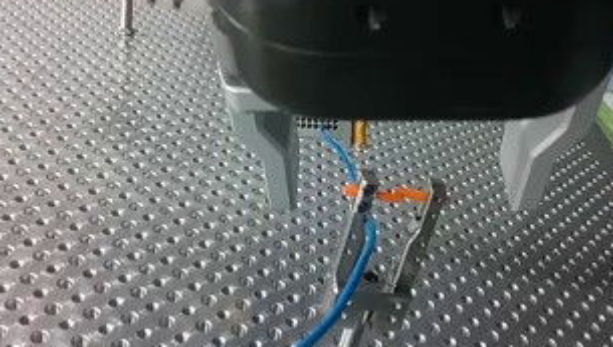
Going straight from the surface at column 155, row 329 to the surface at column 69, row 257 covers 7.7 cm.
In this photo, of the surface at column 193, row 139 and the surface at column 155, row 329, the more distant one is the surface at column 193, row 139.
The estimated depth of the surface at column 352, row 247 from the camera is 21.3 cm.
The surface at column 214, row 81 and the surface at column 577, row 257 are 37.6 cm apart.
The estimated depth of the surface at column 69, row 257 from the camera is 38.0 cm.
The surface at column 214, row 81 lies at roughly 61.9 cm from the camera.
